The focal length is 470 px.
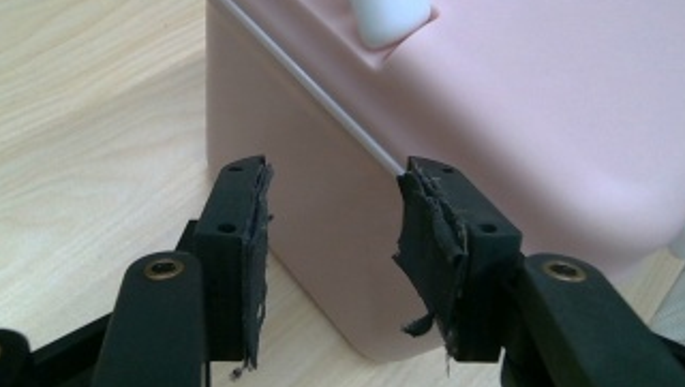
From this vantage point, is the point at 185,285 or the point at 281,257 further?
the point at 281,257

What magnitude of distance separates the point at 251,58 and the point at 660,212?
12.6cm

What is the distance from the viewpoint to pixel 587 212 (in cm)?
12.0

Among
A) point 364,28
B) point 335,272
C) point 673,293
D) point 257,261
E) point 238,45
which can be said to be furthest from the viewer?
point 673,293

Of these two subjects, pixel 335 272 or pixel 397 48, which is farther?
pixel 335 272

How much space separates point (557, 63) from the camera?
0.138 meters

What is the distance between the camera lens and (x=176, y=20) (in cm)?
29.7

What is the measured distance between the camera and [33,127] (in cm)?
23.5

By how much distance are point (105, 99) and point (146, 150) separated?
0.043m

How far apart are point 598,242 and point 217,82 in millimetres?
140

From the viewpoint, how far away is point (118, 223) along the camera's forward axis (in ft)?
0.733

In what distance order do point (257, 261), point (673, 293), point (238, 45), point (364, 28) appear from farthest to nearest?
point (673, 293), point (238, 45), point (364, 28), point (257, 261)

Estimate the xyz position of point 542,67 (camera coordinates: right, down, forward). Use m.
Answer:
(0.056, -0.036, 0.135)

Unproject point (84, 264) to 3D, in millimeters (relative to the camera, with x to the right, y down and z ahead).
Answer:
(-122, 34, 210)

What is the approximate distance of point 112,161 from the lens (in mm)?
238

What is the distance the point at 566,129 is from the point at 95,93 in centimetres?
24.3

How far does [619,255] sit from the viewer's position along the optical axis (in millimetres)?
122

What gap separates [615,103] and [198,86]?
0.720 feet

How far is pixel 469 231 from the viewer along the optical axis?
0.258 ft

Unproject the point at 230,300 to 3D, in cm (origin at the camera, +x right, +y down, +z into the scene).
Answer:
(-1.9, 1.7, 7.5)

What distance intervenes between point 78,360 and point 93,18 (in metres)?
0.285

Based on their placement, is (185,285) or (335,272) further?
(335,272)

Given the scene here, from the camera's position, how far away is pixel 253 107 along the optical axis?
17.4 centimetres
